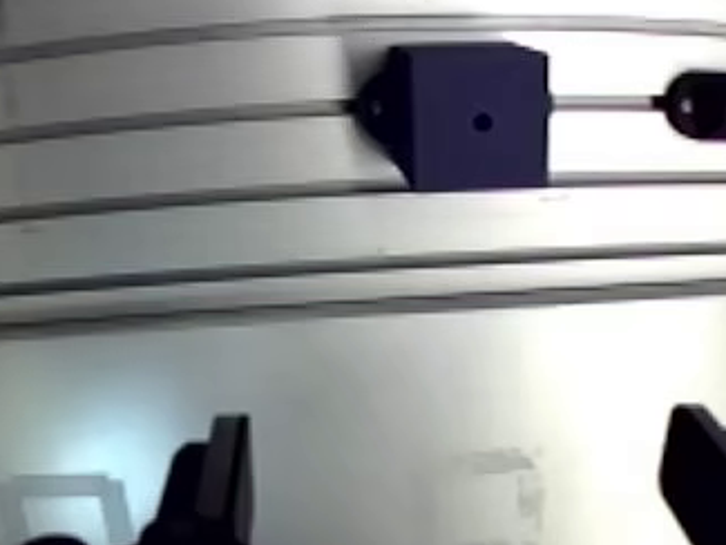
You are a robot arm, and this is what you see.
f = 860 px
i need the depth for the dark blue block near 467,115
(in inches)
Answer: around 17.5in
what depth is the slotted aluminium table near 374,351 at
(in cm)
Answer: around 55.0cm
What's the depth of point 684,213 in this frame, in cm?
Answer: around 55.0cm
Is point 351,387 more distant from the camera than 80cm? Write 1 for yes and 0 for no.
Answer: 0
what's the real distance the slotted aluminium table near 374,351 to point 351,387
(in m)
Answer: around 0.029m
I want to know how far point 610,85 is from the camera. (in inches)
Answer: around 20.3in
